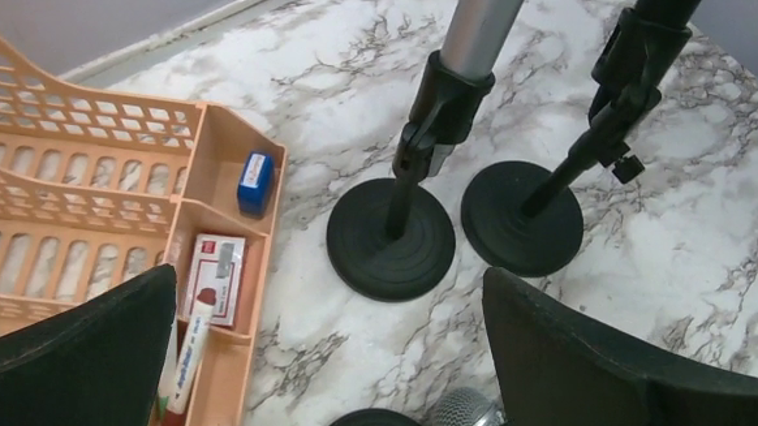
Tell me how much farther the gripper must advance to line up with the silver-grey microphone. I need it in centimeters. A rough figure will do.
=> 4 centimeters
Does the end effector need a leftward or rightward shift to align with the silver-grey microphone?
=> right
